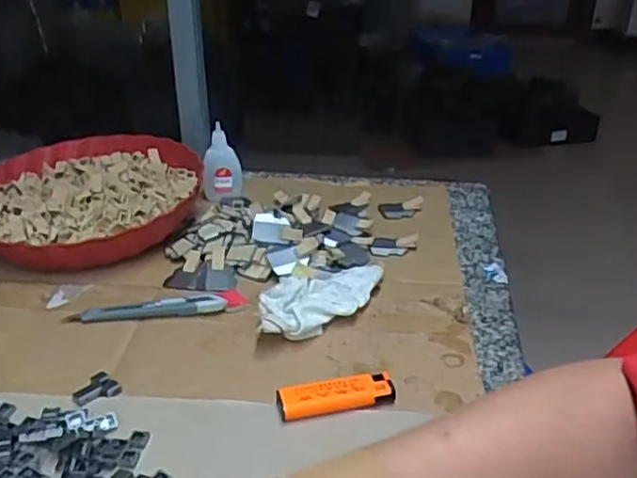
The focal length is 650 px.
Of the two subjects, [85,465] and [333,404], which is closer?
[85,465]

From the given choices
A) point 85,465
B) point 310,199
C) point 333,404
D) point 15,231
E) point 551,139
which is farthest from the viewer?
point 551,139

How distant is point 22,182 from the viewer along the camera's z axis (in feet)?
2.33

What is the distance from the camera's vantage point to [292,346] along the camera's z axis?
1.652 feet

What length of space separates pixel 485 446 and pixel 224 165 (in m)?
0.50

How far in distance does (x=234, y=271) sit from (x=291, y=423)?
208 millimetres

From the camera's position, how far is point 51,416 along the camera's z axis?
434mm

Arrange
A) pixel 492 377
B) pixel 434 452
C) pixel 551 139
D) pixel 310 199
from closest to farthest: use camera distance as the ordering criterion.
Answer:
pixel 434 452, pixel 492 377, pixel 310 199, pixel 551 139

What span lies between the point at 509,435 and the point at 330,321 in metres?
0.22

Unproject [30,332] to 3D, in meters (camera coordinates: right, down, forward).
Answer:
(-0.237, 0.077, 0.527)

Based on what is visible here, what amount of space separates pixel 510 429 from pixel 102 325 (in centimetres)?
34.4

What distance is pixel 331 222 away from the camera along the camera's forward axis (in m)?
0.67

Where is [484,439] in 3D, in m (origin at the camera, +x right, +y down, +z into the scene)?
(0.081, 0.098, 0.316)

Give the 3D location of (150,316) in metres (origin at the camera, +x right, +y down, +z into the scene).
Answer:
(-0.140, 0.064, 0.533)

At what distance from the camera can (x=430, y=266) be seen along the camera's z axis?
62.7 cm

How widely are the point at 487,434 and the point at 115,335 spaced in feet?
1.03

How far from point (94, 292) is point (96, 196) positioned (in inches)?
5.33

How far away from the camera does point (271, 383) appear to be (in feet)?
1.53

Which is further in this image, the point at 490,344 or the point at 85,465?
the point at 490,344

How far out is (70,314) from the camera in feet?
1.77

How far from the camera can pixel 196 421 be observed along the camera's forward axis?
434 mm

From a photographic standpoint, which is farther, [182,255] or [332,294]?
[182,255]

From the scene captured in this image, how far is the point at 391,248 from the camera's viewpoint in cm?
64.5
